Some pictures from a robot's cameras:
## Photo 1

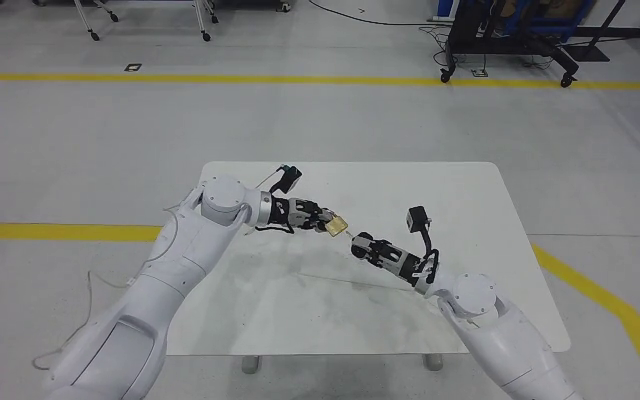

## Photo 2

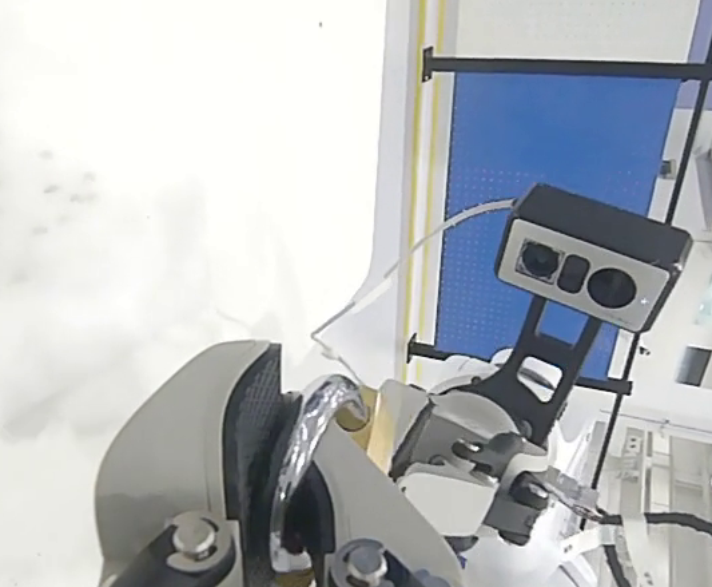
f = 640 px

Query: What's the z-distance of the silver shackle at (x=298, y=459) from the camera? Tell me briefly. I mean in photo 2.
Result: Maybe 0.13 m.
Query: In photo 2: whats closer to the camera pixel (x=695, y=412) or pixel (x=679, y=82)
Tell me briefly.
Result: The nearer one is pixel (x=679, y=82).
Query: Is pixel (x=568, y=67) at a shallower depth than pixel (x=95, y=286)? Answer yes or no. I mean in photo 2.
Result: no
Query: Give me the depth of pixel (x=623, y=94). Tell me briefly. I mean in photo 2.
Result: I'd say 2.63 m.
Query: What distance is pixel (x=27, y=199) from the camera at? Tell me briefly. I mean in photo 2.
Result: It's roughly 0.27 m from the lens.
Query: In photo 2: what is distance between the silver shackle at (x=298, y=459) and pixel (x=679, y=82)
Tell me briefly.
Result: approx 2.81 m
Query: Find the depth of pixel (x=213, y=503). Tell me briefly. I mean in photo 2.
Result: Its depth is about 0.11 m.
